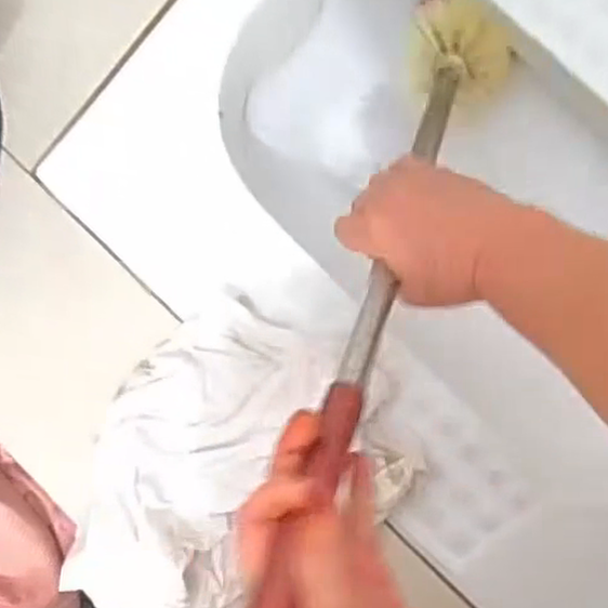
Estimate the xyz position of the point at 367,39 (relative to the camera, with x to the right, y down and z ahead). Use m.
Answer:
(0.061, -0.235, 0.730)

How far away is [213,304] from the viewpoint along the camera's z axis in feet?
1.938

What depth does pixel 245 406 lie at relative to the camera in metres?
0.544

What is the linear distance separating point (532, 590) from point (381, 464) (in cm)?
14.5

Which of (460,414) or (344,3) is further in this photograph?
(344,3)

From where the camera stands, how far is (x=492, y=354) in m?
0.537

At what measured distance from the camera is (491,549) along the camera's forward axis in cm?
52.3

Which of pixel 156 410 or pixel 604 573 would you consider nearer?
pixel 604 573

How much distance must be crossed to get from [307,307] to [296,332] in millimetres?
22

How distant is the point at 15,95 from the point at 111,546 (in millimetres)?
371

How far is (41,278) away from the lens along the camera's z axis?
2.067 ft

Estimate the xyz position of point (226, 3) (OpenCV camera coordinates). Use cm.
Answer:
(-5.6, -22.3, 62.7)

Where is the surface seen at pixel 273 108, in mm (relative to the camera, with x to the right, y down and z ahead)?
(-24, -165, 697)

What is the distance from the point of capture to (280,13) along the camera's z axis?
2.144ft

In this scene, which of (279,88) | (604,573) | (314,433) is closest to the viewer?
(314,433)

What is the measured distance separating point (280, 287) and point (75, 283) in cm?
16.6

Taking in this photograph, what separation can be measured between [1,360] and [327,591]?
41.3cm

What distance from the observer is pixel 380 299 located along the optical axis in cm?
44.2

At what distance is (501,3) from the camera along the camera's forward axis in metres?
0.576

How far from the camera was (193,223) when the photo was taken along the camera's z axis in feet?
2.030

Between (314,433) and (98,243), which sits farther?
(98,243)

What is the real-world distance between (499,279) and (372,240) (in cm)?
8.2

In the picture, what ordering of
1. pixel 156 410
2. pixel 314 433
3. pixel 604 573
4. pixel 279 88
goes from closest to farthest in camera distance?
pixel 314 433 → pixel 604 573 → pixel 156 410 → pixel 279 88
